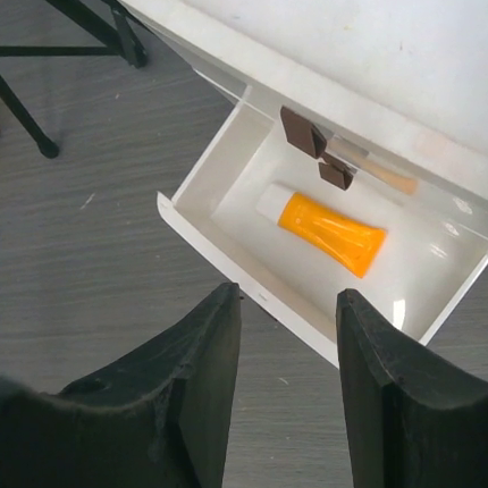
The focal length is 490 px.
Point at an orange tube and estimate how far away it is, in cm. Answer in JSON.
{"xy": [346, 238], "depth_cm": 42.8}
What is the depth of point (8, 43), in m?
0.614
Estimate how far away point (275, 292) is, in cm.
40.1
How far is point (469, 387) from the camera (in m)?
0.073
